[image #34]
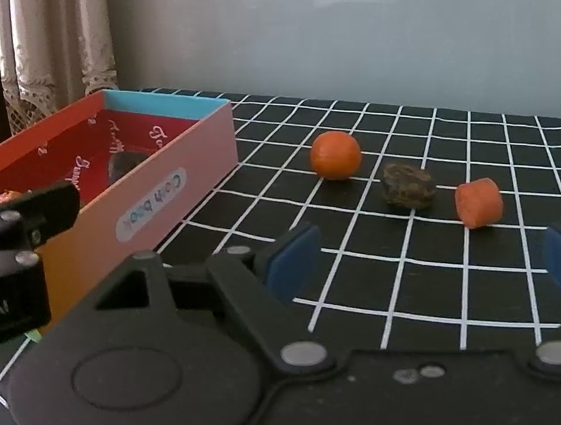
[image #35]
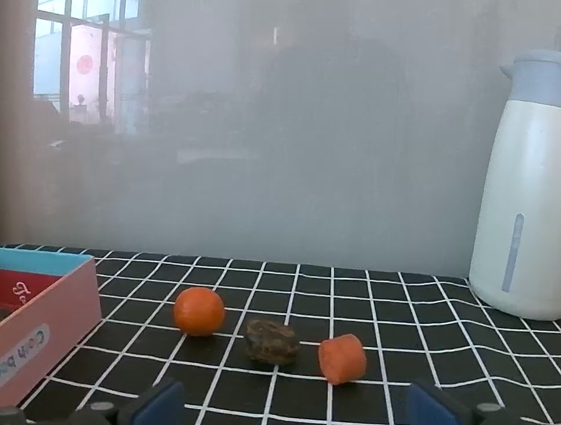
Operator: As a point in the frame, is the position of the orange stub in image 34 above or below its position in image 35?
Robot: above
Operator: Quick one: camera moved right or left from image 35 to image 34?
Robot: left
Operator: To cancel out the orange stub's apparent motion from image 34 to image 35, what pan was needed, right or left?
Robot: left
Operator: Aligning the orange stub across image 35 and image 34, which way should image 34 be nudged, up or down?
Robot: down
